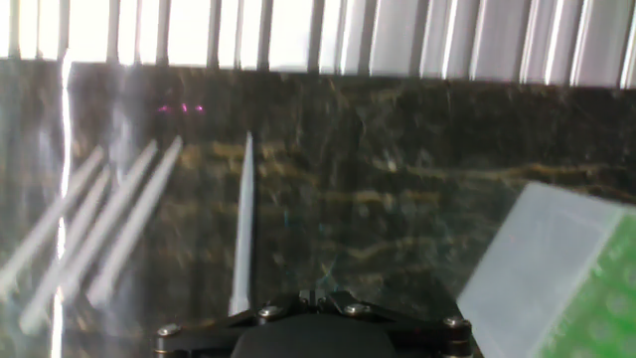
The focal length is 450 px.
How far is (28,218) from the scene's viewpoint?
37.6 cm

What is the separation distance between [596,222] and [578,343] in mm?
67

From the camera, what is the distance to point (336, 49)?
0.353 meters

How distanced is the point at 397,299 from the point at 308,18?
0.240m

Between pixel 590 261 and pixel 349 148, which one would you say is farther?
pixel 349 148

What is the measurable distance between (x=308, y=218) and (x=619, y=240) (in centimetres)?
21.4

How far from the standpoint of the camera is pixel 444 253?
371 millimetres

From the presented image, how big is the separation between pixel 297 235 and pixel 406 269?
0.096 meters

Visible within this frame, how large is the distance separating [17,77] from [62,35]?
0.165ft

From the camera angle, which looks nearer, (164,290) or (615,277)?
(615,277)

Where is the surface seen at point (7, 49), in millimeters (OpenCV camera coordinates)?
(-250, -100, 358)

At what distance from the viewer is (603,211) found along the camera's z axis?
253mm

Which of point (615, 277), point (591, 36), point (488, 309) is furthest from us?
point (591, 36)

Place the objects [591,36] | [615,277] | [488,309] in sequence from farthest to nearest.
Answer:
[591,36] > [488,309] > [615,277]

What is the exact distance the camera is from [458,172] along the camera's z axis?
36.2cm

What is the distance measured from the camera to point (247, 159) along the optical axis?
365mm

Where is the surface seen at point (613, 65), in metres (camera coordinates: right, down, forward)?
(0.227, -0.085, 0.349)

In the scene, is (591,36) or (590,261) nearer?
(590,261)

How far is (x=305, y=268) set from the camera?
0.376 m

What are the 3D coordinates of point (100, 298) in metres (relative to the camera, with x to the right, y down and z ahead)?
(-0.187, 0.105, 0.383)

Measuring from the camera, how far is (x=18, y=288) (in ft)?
1.259

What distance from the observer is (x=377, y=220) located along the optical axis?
0.369 meters
